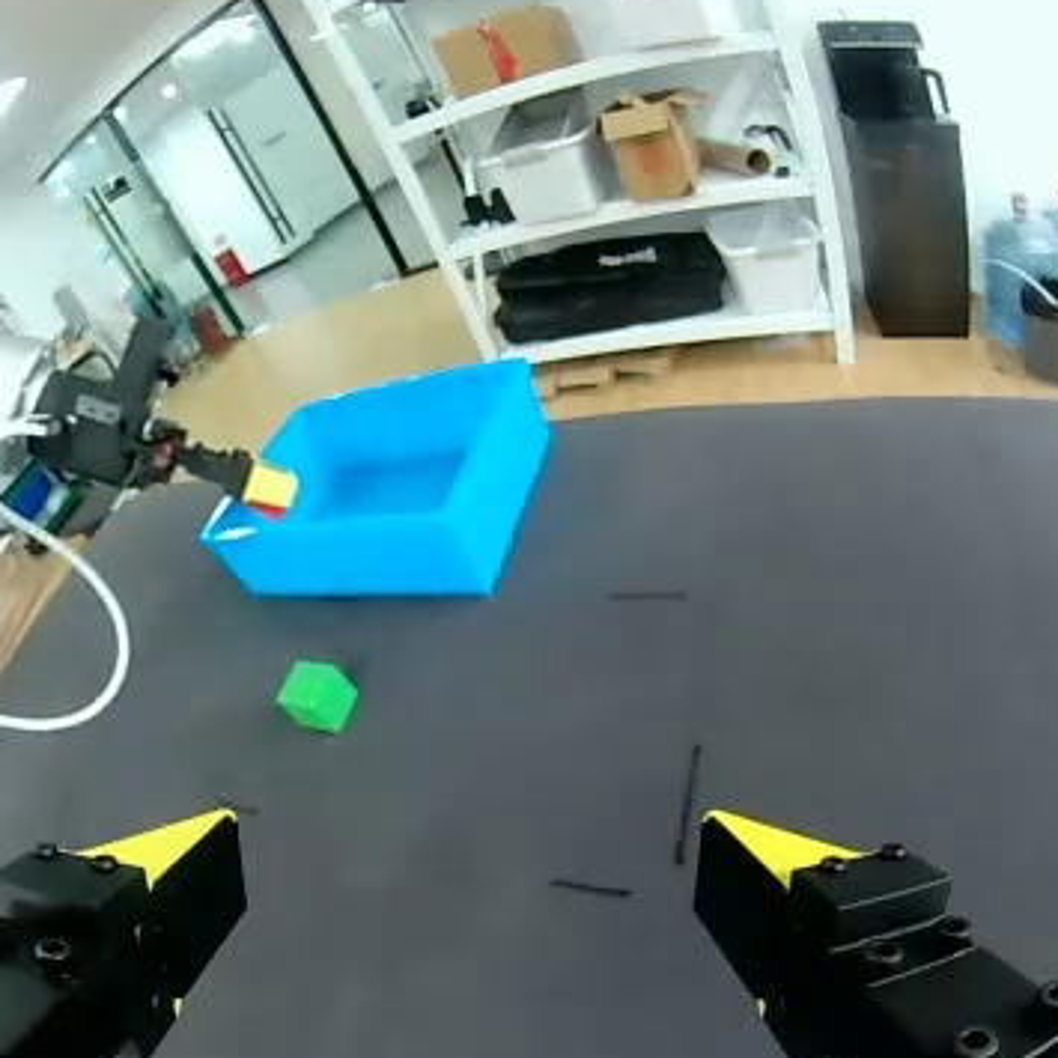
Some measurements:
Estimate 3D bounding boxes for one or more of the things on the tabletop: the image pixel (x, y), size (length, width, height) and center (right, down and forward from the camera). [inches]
green cube: [320, 698], [1.4, 1.3, 1.1], [-4.8, 4.0, 13.7] in

